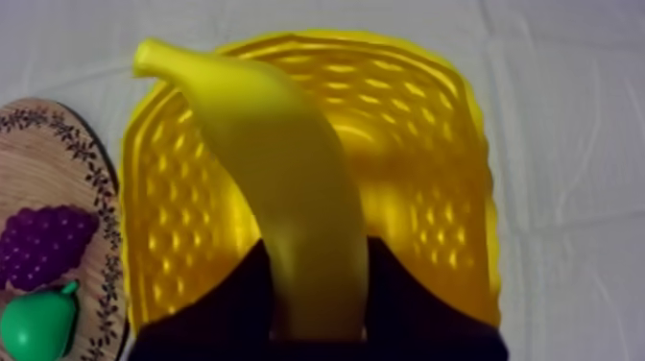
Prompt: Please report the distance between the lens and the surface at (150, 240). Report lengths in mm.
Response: 184 mm

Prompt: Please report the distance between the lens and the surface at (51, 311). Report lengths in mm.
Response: 227 mm

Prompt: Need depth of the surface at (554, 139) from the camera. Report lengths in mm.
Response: 280 mm

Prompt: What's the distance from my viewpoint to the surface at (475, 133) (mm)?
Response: 173 mm

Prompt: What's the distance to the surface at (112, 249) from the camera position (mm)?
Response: 254 mm

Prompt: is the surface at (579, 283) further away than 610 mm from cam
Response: Nope

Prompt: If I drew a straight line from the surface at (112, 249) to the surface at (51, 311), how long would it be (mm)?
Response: 82 mm

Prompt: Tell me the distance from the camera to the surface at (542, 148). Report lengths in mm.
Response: 279 mm

